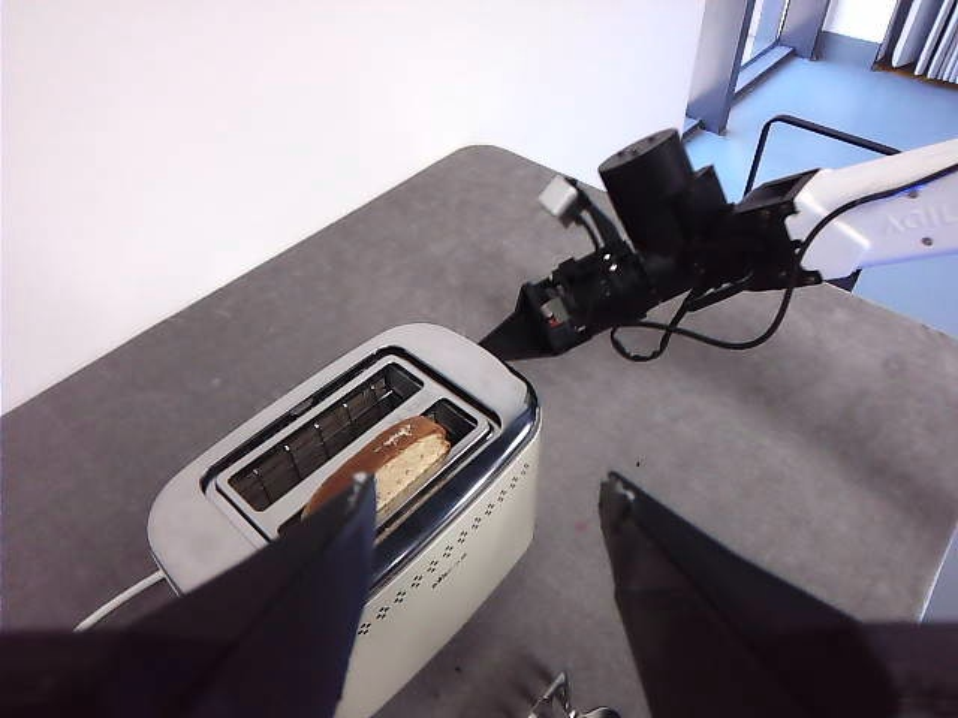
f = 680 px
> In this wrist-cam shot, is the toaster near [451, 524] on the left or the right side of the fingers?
Left
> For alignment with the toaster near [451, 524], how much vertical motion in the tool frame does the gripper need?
Down: 17.1 cm
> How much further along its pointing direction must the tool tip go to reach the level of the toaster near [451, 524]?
24.3 cm
